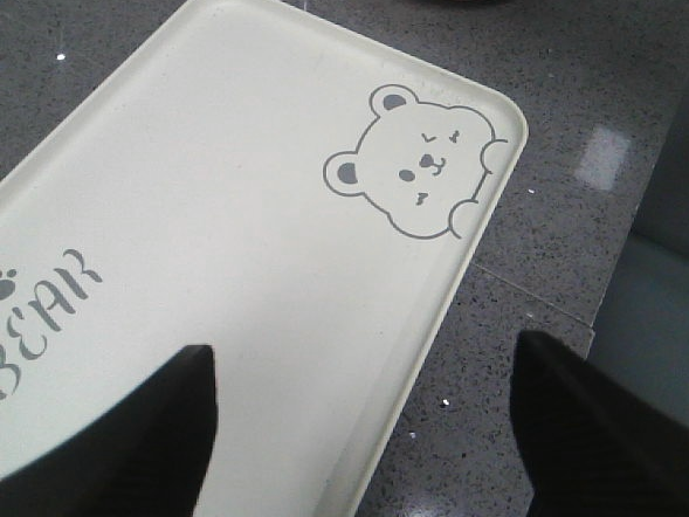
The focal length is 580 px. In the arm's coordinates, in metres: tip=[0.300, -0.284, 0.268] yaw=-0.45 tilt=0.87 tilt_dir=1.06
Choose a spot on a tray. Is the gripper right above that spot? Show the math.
Tray: pixel (274, 191)
Where the gripper would land: (323, 472)
Gap right in the picture: about -0.036 m
Gap up in the picture: about 0.164 m
Picture right, in the arm's axes = (cos(yaw), sin(yaw)) = (cos(-0.45), sin(-0.45)) = (0.900, -0.435)
Picture up, in the arm's axes = (-sin(yaw), cos(yaw)) = (0.435, 0.900)
Move = gap right * picture right + gap up * picture up = -0.036 * (0.900, -0.435) + 0.164 * (0.435, 0.900) = (0.039, 0.163) m
Target = tip + move = (0.300, -0.284) + (0.039, 0.163) = (0.339, -0.121) m
Distance to move = sqrt(0.039^2 + 0.163^2) = 0.168 m
Lined up (within 0.02 m)? 0.168 >= 0.02, so no
